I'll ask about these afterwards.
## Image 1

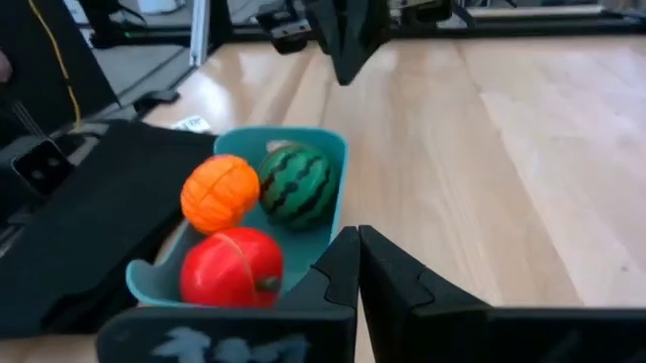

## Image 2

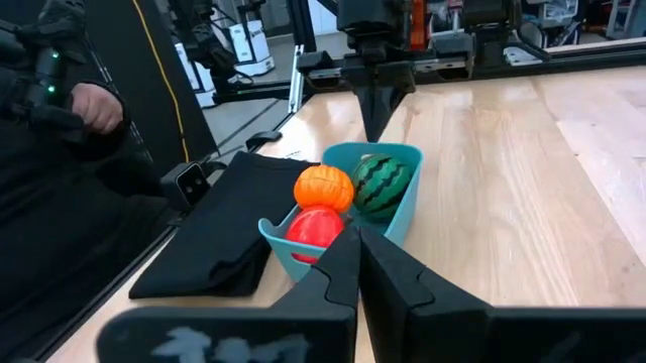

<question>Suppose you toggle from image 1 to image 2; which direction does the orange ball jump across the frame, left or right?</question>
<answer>right</answer>
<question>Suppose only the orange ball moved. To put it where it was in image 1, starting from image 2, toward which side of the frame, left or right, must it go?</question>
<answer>left</answer>
